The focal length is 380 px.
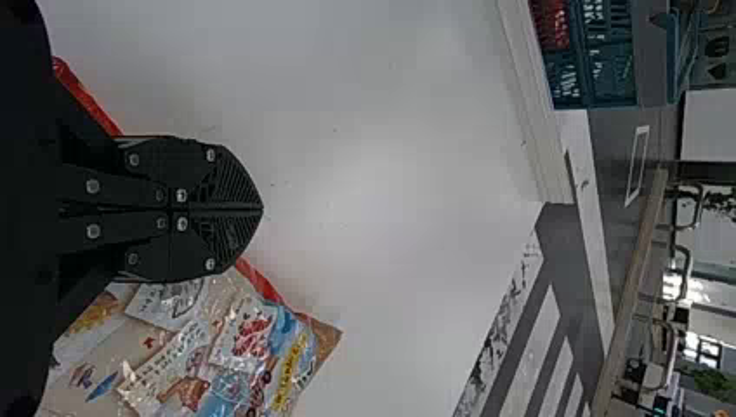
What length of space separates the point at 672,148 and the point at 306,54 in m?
10.717

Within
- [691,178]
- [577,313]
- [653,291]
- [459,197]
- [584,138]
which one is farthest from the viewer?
[691,178]

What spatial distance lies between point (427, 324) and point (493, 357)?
231.0cm

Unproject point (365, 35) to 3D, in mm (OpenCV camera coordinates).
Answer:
(-7, -131, 287)

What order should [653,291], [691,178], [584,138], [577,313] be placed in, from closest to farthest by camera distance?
1. [584,138]
2. [577,313]
3. [653,291]
4. [691,178]

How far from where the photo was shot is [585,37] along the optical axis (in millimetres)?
431

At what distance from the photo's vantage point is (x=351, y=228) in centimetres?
29.9

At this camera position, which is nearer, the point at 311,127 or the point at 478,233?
the point at 311,127

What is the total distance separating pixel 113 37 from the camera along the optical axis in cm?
17.3

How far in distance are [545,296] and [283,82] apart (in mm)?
3267

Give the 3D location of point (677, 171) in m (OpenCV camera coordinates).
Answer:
(7.430, -0.874, 9.132)

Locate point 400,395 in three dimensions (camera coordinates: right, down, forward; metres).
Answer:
(0.026, 0.187, 0.372)

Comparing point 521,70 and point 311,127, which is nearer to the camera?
point 311,127

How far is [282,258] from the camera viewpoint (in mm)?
254

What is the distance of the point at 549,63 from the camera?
18.78 inches

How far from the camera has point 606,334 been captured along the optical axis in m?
5.292

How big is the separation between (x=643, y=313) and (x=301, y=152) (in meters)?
7.433

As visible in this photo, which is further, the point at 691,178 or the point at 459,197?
the point at 691,178

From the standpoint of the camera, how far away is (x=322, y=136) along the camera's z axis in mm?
268

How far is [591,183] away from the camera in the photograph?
12.013ft

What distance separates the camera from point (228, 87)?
21.4 cm

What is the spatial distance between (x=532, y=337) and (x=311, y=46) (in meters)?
3.177

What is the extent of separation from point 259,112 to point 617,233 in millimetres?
5730
